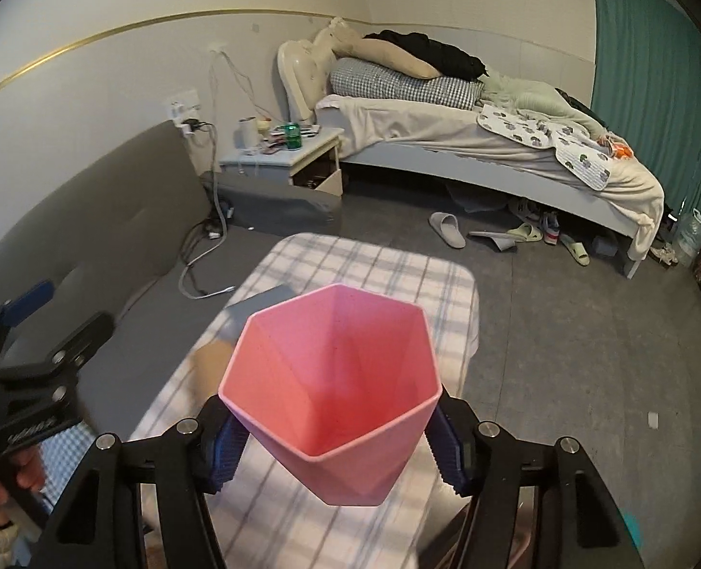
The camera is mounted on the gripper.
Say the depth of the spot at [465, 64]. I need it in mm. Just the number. 1219
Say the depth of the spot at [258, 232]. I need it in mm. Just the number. 981
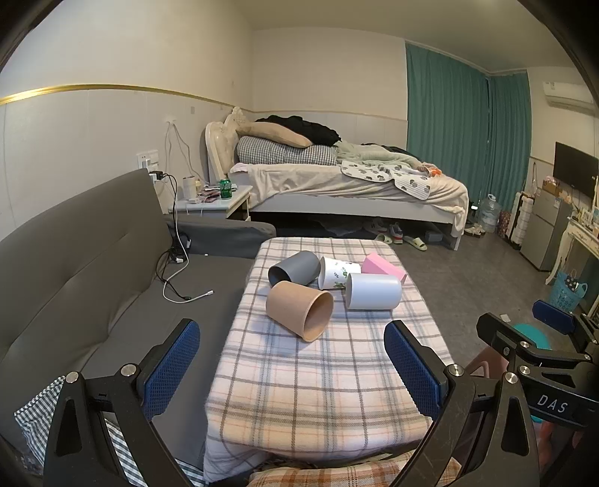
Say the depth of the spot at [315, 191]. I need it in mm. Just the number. 1627
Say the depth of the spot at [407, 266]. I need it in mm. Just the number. 1499
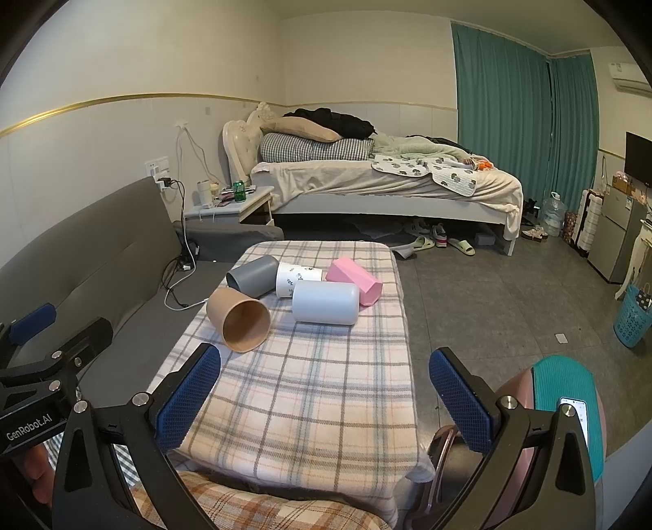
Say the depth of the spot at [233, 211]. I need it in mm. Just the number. 1190
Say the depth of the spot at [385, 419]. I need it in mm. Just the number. 267
